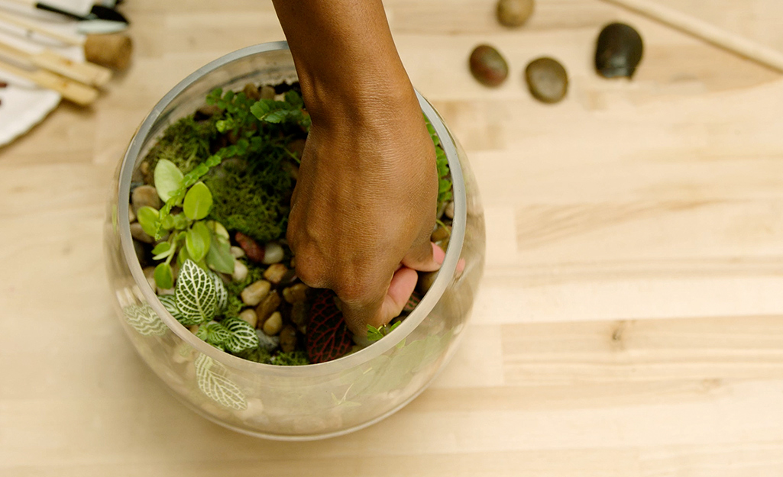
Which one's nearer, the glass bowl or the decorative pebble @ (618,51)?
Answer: glass bowl
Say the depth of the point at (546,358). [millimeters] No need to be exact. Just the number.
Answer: 679
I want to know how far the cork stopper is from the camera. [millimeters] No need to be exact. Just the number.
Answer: 717
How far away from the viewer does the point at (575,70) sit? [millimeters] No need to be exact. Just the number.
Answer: 750
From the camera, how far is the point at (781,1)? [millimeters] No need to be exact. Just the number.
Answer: 777
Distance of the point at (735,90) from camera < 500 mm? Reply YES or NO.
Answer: NO
